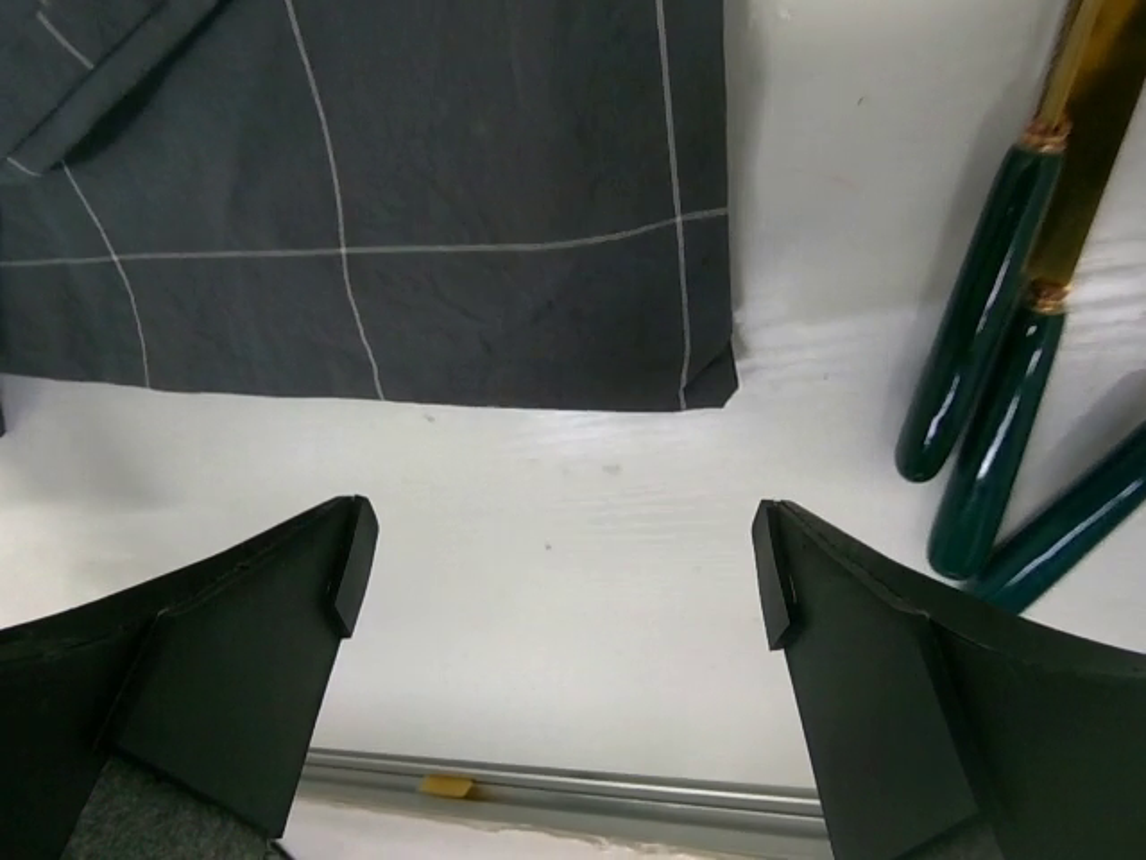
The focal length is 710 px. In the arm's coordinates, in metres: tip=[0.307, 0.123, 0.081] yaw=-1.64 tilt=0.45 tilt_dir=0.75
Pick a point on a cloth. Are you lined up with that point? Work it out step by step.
Cloth: pixel (432, 201)
Spot straight below the gripper: (629, 404)
Error right in the image ≈ -0.058 m
Error up in the image ≈ 0.046 m
Image right, in the arm's axes = (cos(yaw), sin(yaw)) = (cos(-1.64), sin(-1.64)) = (-0.069, -0.998)
Image up, in the arm's axes = (-sin(yaw), cos(yaw)) = (0.998, -0.069)
Move = error right · image right + error up · image up = -0.058 · (-0.069, -0.998) + 0.046 · (0.998, -0.069) = (0.050, 0.055) m
New position = tip + move = (0.307, 0.123) + (0.050, 0.055) = (0.357, 0.178) m
Distance to move = √(0.050² + 0.055²) = 0.074 m
Lined up (within 0.02 m)? 0.074 ≥ 0.02, so no
